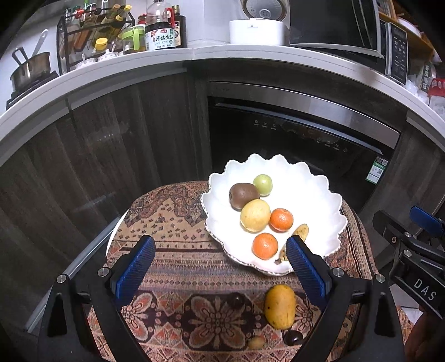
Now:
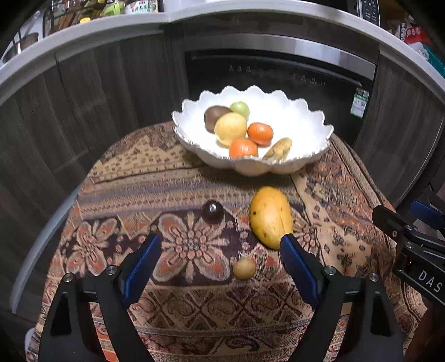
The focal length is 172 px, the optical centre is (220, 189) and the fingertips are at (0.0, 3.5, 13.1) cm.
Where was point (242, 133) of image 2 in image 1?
[265, 224]
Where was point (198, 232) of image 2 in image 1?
[223, 313]
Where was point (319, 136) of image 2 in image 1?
[334, 224]
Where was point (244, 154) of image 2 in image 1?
[266, 253]
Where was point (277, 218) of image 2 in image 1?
[284, 312]
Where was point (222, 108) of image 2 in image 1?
[247, 185]
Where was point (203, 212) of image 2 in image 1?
[228, 300]
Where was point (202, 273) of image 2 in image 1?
[226, 343]
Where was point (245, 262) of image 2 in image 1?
[257, 338]
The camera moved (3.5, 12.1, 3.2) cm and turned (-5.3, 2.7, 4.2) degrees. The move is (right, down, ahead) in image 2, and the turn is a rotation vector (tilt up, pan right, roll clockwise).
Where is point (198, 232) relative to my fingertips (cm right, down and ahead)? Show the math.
In image 1: (223, 313)
Lens distortion: too large to triangulate
Depth ≈ 20.1 cm
Right of the camera = (x - centre x) * depth / focal length = (198 - 220) * 20.1 / 172 = -2.6 cm
Down from the camera = (y - centre y) * depth / focal length = (232 - 189) * 20.1 / 172 = 5.0 cm
Offset = (right, down, depth) - fingertips = (-2.6, 5.0, 20.1) - (0.0, 3.5, 13.1) = (-2.6, 1.5, 7.0) cm
Would closing now pinch that exact spot? no
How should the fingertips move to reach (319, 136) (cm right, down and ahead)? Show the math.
In image 1: (334, 224)
Lens distortion: too large to triangulate
Depth ≈ 25.3 cm
Right of the camera ≈ 17.3 cm
Down from the camera ≈ -9.3 cm
Offset = (right, down, depth) - fingertips = (17.3, -9.3, 25.3) - (0.0, 3.5, 13.1) = (17.3, -12.8, 12.2) cm
Would closing now pinch that exact spot? no
